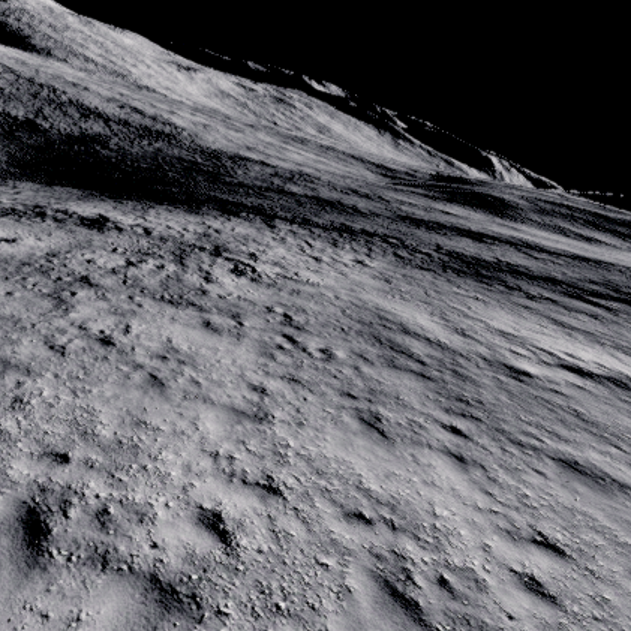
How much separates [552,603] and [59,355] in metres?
9.20

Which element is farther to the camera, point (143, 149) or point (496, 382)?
point (143, 149)

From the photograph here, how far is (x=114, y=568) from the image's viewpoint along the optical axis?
474 cm

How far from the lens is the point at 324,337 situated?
1412cm

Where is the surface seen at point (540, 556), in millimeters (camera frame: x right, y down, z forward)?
(3129, 3364, 6321)

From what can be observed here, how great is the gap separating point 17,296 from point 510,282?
91.9 feet

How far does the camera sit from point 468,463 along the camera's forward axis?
27.8 feet

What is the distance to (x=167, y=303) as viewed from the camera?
1440cm

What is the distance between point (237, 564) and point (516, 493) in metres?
5.07

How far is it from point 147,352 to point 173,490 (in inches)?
190

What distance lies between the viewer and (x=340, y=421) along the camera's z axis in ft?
29.7

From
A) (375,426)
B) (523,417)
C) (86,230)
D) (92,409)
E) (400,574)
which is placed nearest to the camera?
(400,574)

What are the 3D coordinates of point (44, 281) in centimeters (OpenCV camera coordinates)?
(-791, -94, 1426)

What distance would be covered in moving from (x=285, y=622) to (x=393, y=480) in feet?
10.9

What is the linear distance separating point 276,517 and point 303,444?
2.03 m

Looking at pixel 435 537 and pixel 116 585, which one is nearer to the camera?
pixel 116 585

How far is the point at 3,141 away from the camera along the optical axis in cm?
6284

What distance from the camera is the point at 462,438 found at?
9.46 metres

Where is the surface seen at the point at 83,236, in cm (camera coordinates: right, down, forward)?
(-1088, -361, 2313)

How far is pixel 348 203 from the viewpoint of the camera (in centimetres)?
6120

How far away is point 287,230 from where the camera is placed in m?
37.8

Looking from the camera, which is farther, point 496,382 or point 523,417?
point 496,382

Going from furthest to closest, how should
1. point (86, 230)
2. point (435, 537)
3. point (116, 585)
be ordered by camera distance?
1. point (86, 230)
2. point (435, 537)
3. point (116, 585)
